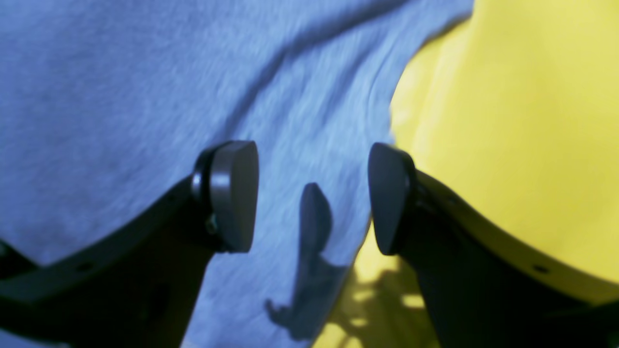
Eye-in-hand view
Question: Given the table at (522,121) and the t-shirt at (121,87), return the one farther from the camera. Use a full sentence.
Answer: Between the t-shirt at (121,87) and the table at (522,121), the one that lies farther from the camera is the t-shirt.

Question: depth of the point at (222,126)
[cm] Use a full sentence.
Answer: The range from the camera to the point at (222,126) is 22.0cm.

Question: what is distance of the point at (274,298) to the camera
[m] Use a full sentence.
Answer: The z-distance from the camera to the point at (274,298) is 0.203m.

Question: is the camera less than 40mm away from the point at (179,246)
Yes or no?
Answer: No

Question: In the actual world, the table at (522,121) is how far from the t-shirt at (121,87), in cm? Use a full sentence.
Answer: The 3D distance between the table at (522,121) and the t-shirt at (121,87) comes to 33.6cm.

